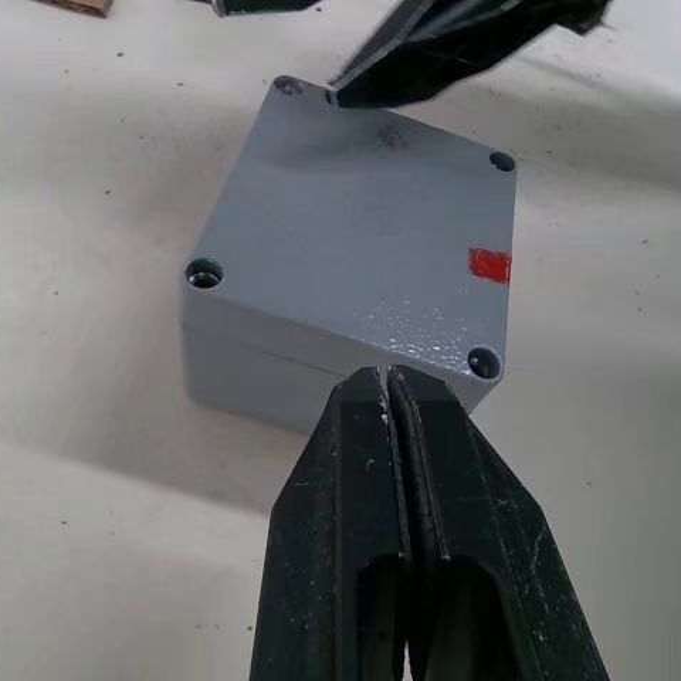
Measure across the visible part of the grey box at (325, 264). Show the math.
Real size ≈ 6.9 cm
Opposite edges: (208, 227), (505, 321)
Size in pixels = sqrt((505 - 208)^2 + (321 - 227)^2) = 312 px
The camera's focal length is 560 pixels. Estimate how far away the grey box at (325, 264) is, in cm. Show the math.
Depth = focal length * real size / size in pixels = 560 * 6.9 / 312 = 12.4 cm
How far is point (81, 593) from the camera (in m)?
0.125
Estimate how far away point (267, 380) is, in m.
0.137
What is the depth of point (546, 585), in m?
0.058
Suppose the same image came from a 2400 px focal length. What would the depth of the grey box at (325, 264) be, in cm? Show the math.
Depth = focal length * real size / size in pixels = 2400 * 6.9 / 312 = 53.1 cm
